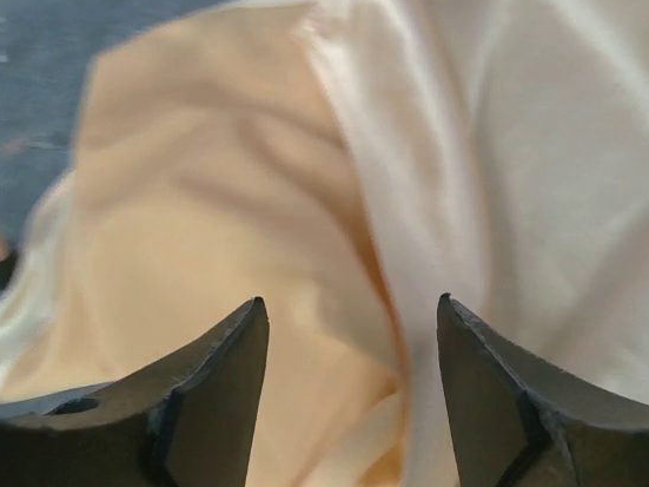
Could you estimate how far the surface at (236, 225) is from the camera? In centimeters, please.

19.9 centimeters

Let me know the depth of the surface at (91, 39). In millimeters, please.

290 millimeters

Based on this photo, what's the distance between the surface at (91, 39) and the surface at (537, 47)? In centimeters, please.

23.5 centimeters

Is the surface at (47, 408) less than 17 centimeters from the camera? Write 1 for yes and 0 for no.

0

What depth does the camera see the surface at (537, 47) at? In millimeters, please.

214 millimeters

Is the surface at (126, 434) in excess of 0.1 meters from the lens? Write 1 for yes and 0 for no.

0

